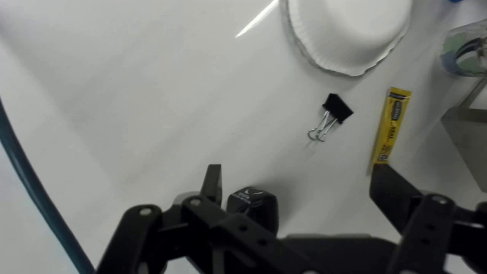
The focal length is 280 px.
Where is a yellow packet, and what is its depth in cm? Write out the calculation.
Position in the image: (392, 125)
Opposite edges: (378, 126), (398, 132)
Size in the image = sqrt((398 - 378)^2 + (132 - 126)^2) = 21 px
Actual size ≈ 2.8 cm
Distance from the camera = focal length * actual size / size in the image = 280 * 2.8 / 21 = 37.3 cm
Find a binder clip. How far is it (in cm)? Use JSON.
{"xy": [337, 109], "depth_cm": 32.0}
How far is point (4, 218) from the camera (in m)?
0.239
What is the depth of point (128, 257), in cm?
8.5
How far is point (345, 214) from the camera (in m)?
0.364
